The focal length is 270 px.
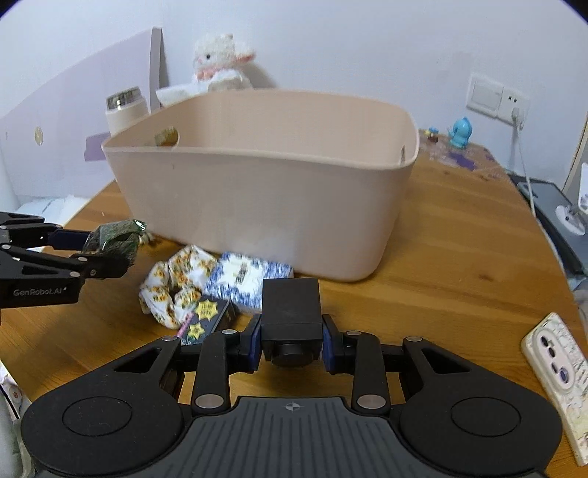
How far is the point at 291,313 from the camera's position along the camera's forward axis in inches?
5.01

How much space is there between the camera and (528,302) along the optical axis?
0.213 meters

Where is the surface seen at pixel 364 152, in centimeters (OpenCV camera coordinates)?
(8.8, -13.4, 32.4)

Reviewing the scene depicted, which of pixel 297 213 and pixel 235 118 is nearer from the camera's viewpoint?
pixel 297 213

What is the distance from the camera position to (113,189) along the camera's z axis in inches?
15.07

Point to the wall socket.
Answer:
(514,106)

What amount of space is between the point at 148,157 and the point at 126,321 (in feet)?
0.474

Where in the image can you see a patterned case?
[562,378]

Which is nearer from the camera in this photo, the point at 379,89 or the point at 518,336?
the point at 518,336

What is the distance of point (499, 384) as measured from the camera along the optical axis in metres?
0.053

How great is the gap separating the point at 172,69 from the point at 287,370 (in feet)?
2.622

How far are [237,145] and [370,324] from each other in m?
0.311

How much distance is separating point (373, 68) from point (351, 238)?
535mm

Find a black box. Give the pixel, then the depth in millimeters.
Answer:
(290, 309), 129 millimeters

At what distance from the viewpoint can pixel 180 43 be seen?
517 mm

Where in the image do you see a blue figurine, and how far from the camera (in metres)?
(461, 132), 0.470 metres

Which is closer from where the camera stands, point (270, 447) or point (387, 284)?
point (270, 447)

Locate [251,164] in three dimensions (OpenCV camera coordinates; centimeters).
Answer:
(-2.8, -5.8, 16.2)

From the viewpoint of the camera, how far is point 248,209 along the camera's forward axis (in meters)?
0.194

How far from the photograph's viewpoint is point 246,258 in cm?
23.2

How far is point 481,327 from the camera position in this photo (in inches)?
7.89
